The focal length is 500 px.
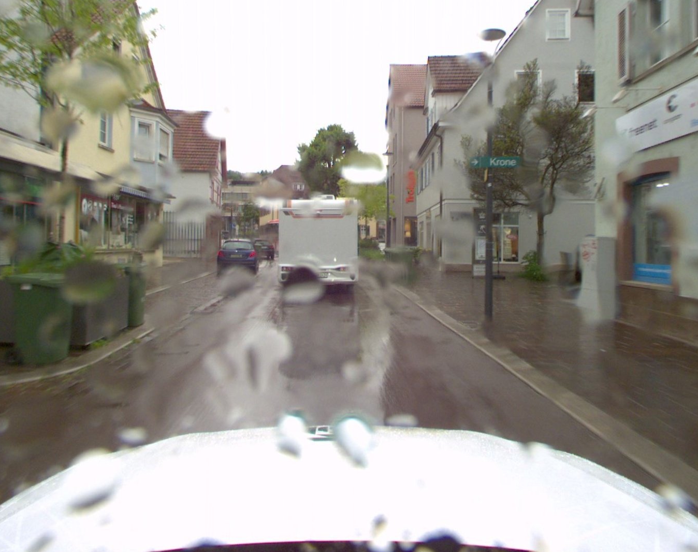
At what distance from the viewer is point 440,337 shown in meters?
7.76

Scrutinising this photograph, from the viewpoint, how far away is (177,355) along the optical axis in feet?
22.2

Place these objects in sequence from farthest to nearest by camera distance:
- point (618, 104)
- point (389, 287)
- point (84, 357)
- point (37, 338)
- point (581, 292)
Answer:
1. point (389, 287)
2. point (581, 292)
3. point (618, 104)
4. point (84, 357)
5. point (37, 338)

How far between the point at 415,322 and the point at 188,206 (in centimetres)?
2696

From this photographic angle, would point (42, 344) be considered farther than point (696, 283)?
No

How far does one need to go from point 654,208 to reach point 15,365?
1071 cm

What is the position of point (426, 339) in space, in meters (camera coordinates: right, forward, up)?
(1.12, 7.67, -0.91)

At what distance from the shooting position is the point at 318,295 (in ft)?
51.2

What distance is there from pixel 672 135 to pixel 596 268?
8.68 ft

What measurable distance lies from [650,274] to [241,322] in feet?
22.8

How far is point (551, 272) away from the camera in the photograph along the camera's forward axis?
1885 centimetres

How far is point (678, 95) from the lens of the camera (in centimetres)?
743

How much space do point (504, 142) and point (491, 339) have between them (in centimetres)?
1157

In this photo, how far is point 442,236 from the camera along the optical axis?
22.6 metres

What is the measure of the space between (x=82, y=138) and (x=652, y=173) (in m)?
14.8

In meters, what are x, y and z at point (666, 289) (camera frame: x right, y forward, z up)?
(4.75, 7.93, -0.17)

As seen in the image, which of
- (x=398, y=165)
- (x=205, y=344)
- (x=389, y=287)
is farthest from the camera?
(x=398, y=165)

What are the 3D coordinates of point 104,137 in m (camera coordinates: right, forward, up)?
(-8.54, 16.67, 4.75)

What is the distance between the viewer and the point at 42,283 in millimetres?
5796

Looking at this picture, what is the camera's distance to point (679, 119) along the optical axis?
7408mm

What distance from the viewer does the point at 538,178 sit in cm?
1799

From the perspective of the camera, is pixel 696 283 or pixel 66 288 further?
pixel 696 283

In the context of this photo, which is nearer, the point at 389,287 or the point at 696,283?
the point at 696,283
